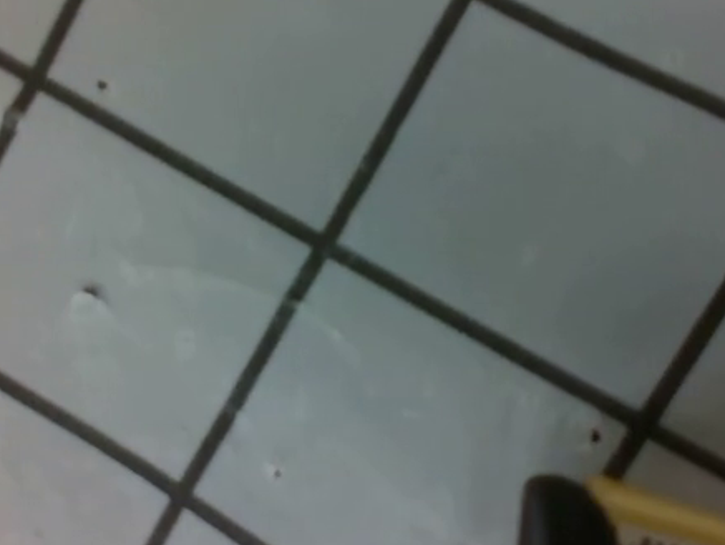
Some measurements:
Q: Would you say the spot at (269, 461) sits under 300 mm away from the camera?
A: Yes
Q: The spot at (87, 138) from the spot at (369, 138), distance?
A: 44 mm
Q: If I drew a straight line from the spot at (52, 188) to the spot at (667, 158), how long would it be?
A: 92 mm
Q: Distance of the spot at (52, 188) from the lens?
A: 155 mm
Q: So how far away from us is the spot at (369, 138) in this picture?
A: 150 mm
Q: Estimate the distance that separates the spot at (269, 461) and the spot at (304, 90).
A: 56 mm
